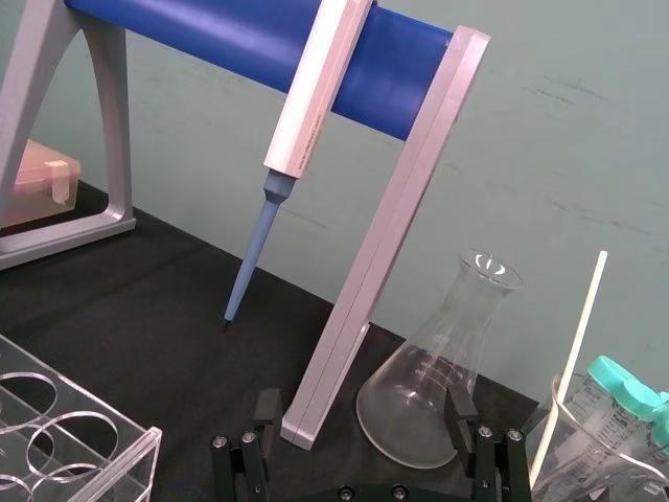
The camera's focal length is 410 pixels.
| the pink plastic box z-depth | 395 millimetres |
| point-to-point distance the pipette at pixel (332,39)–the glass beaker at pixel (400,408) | 231 millimetres |
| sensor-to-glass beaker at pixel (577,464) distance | 248 millimetres |
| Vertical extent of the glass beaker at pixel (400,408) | 149 millimetres |
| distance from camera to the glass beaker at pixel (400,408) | 278 millimetres |
